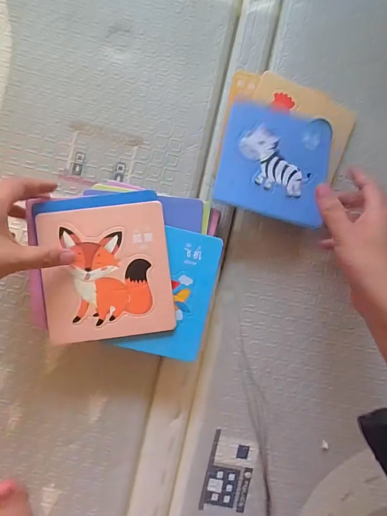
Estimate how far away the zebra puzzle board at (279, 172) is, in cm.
36.4
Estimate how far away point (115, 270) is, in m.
0.32
